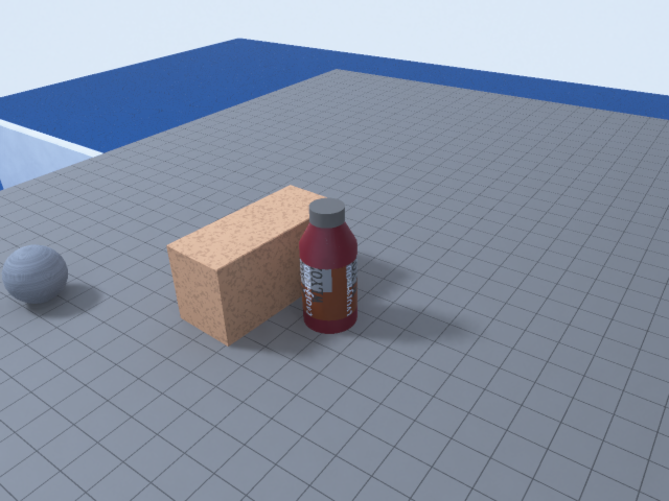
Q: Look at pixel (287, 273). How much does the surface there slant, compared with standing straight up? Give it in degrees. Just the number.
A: 0
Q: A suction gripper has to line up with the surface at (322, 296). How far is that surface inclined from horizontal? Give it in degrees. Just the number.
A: 90
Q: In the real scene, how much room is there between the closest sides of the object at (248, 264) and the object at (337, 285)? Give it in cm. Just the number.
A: 1.7
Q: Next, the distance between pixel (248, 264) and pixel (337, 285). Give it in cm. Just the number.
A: 7.7
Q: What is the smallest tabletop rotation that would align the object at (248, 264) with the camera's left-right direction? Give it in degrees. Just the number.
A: 51
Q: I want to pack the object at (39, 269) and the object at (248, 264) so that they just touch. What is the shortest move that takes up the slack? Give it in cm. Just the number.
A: 12.1
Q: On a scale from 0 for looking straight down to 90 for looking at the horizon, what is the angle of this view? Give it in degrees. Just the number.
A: 59
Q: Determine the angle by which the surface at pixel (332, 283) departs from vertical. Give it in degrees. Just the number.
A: 0
